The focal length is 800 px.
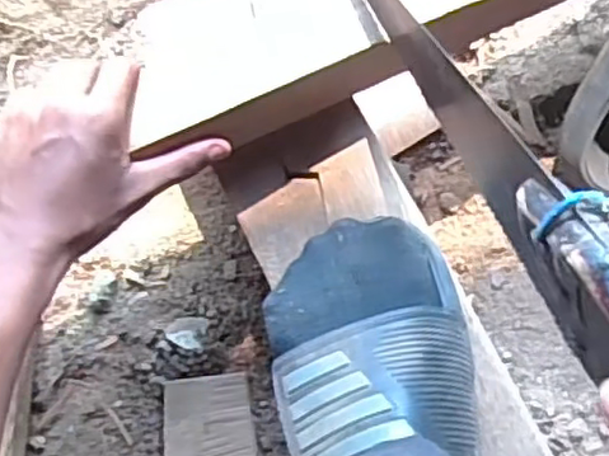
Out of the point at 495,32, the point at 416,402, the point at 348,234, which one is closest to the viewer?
the point at 416,402

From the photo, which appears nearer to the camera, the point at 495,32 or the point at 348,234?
the point at 348,234

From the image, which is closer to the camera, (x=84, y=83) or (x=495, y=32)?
(x=84, y=83)

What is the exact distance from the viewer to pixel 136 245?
595mm

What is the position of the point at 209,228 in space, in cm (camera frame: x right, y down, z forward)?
(-7.0, -0.1, 59.1)

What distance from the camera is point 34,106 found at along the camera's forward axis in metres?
0.422

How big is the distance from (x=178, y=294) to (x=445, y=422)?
9.78 inches

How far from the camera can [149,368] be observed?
0.588 m

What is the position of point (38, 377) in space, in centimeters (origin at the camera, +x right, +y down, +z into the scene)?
(-19.3, 10.8, 59.3)

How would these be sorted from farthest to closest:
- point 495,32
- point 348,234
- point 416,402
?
point 495,32 > point 348,234 > point 416,402

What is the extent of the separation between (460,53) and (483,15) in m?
0.032

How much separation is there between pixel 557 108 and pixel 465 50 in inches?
3.03

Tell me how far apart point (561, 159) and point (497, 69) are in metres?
0.078

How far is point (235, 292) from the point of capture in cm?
58.9

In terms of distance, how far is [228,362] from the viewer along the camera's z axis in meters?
0.581

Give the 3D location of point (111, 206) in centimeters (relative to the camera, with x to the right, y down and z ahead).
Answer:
(-10.3, -1.2, 43.0)

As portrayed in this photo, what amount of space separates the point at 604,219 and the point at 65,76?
11.96 inches

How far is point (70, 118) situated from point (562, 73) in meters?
0.338

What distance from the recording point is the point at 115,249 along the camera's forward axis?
596mm

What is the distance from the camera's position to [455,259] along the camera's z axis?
55.9 centimetres

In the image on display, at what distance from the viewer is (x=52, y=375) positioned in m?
0.596

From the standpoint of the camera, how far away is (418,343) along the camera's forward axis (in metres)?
0.420

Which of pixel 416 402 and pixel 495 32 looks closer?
pixel 416 402
